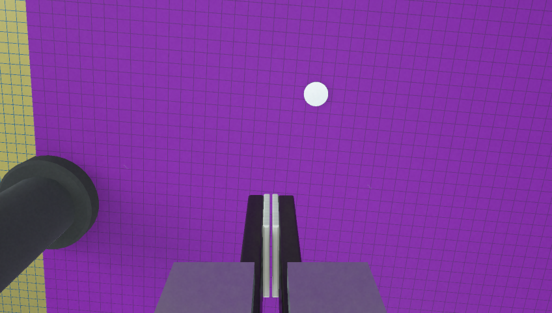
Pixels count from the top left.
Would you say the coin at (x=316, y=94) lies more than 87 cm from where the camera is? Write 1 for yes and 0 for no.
0
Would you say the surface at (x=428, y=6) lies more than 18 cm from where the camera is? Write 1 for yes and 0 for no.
1
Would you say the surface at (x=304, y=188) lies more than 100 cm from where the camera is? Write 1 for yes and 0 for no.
0
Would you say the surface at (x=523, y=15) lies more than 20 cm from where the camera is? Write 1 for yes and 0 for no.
1
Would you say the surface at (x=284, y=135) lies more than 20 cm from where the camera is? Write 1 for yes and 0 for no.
1
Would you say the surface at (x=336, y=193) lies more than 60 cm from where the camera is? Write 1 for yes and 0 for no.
0
